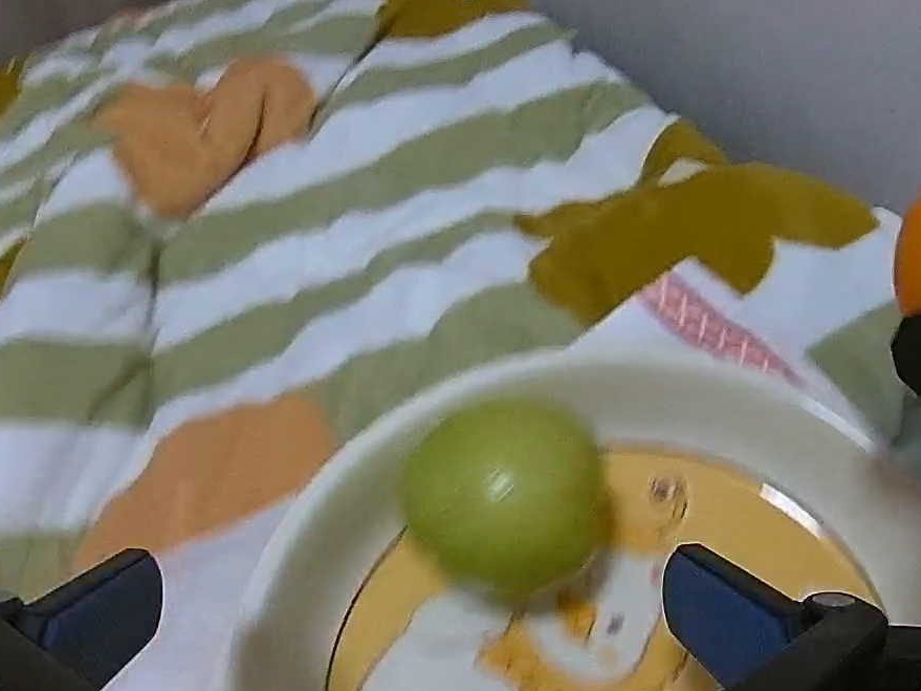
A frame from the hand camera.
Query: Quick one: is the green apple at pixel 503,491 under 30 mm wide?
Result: No.
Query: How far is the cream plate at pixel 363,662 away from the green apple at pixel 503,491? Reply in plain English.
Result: 63 mm or so.
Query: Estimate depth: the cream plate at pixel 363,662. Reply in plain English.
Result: The depth is 205 mm.
